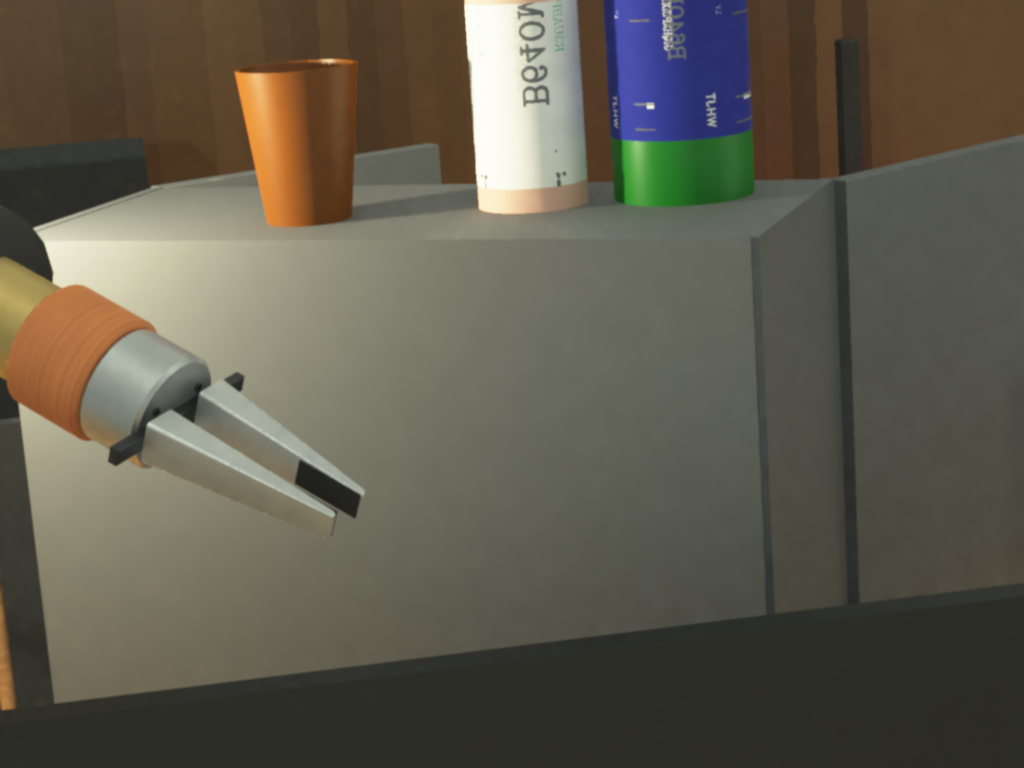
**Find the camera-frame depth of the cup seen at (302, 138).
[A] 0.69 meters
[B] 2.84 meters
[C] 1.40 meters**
C

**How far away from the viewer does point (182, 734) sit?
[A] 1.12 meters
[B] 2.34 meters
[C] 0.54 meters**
A

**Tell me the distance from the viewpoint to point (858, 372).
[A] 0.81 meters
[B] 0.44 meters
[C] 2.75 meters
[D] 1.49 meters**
D

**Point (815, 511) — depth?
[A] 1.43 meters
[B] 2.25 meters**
A

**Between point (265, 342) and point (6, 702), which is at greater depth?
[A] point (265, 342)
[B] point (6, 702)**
B

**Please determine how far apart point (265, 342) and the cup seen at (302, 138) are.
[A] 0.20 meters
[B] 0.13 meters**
B

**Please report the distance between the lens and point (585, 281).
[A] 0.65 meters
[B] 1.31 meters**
B

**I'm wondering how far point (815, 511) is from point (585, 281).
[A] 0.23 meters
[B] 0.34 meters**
A

